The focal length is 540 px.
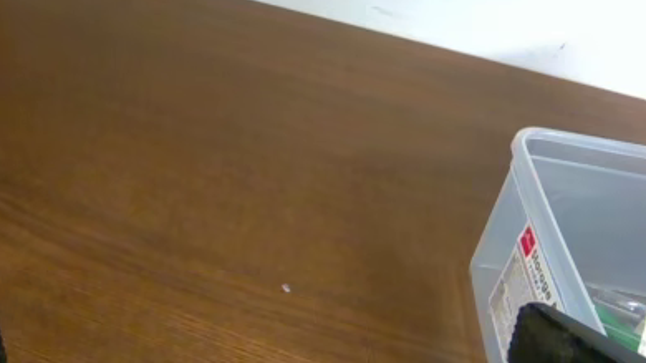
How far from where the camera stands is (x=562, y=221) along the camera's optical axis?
0.333m

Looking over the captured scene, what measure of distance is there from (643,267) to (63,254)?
34.6 cm

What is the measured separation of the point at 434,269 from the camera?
34.6cm

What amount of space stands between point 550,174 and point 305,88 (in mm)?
237

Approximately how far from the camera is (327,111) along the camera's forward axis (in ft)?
1.516

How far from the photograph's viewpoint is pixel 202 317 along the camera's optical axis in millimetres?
283

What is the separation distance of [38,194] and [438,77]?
0.390m

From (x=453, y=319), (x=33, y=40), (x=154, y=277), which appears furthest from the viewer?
(x=33, y=40)

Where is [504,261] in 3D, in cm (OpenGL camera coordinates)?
(9.3, -4.1, -29.6)

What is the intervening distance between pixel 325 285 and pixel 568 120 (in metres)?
0.337

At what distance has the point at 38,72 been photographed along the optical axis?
42.4 centimetres

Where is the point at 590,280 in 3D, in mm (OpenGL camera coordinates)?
(166, -61, -361)

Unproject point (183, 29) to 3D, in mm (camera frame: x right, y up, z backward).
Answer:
(-144, 156, -531)

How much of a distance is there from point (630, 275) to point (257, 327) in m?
0.235

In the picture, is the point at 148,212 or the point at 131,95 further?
the point at 131,95

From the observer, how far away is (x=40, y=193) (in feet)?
1.061

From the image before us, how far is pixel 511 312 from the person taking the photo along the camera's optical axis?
10.70 inches

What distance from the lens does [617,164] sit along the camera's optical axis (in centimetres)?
31.2

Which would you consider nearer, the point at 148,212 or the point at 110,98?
the point at 148,212

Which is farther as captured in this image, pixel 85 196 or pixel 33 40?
pixel 33 40

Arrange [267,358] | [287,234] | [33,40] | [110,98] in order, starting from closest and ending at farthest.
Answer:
1. [267,358]
2. [287,234]
3. [110,98]
4. [33,40]

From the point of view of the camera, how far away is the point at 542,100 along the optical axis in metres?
0.555

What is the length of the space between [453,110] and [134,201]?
0.303 meters
